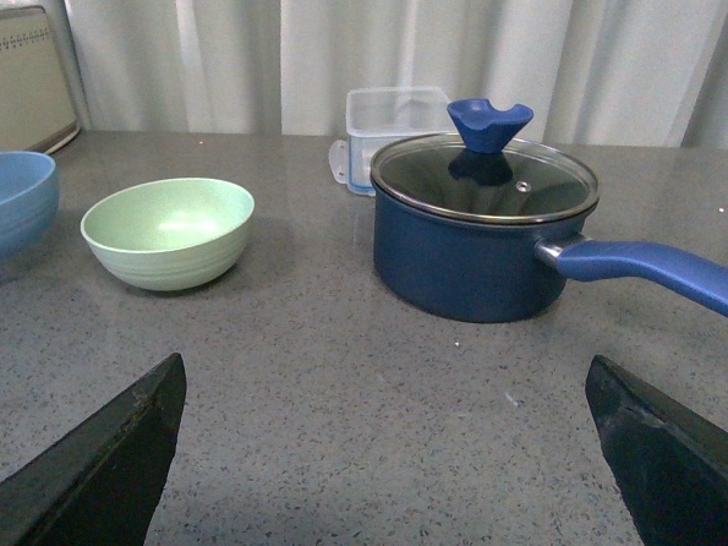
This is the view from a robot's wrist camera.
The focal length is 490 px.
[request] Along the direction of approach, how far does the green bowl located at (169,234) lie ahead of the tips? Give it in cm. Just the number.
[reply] 31
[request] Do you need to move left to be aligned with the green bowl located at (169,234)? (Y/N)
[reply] Y
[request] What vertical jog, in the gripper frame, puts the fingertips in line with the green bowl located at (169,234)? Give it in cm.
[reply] down by 13
